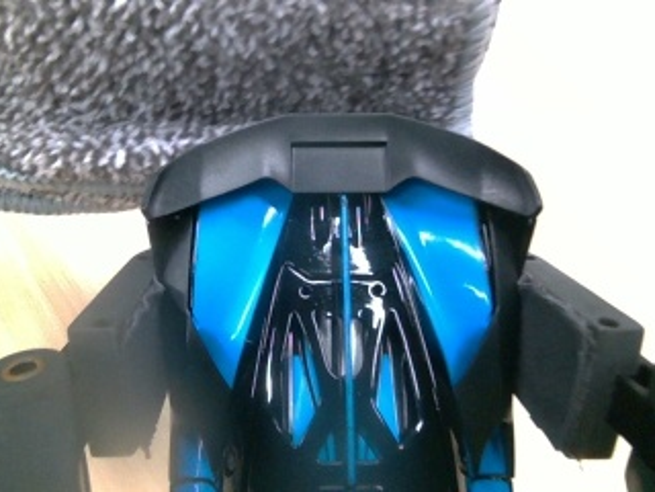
depth of the car near (344, 285) = 76 millimetres
depth at the point at (461, 160) = 75 millimetres
the point at (500, 99) depth = 251 millimetres
spatial distance the car near (344, 285) to the point at (414, 443) = 28 millimetres
distance from camera to the point at (148, 308) = 70 millimetres
the point at (107, 130) camera range = 82 millimetres
range to the point at (127, 31) = 72 millimetres
depth of the point at (289, 277) = 77 millimetres
